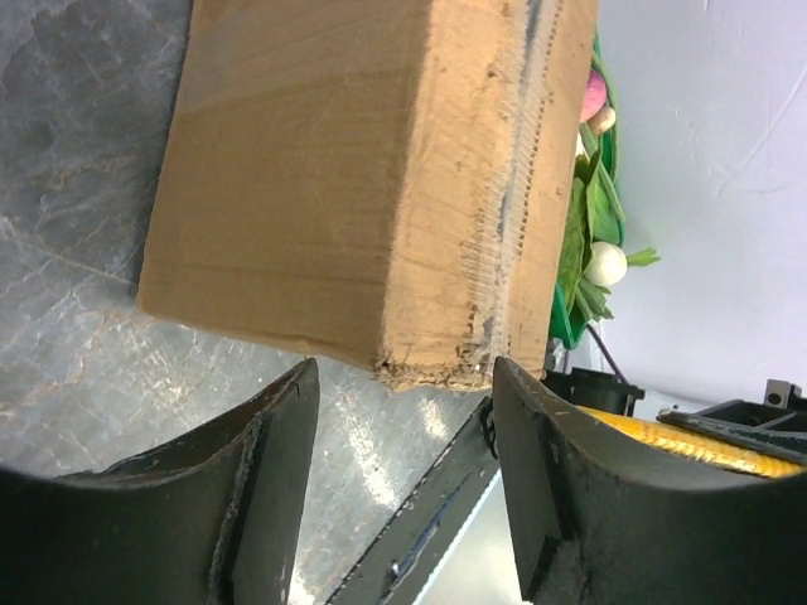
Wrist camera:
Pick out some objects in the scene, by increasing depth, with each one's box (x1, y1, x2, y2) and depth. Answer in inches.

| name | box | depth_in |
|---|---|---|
| brown cardboard box | [139, 0, 596, 388] | 6.6 |
| green leafy vegetable | [576, 149, 601, 188] | 20.9 |
| pink toy vegetable | [580, 69, 608, 122] | 21.6 |
| green leafy vegetable | [559, 178, 590, 310] | 22.5 |
| green leafy vegetable | [579, 122, 600, 156] | 24.4 |
| white toy radish | [584, 242, 628, 287] | 25.2 |
| green leafy vegetable | [598, 164, 625, 223] | 25.4 |
| green leafy vegetable | [575, 290, 595, 324] | 25.8 |
| green leafy vegetable | [578, 277, 613, 320] | 26.1 |
| green leafy vegetable | [586, 175, 622, 246] | 26.1 |
| green leafy vegetable | [627, 248, 661, 267] | 29.6 |

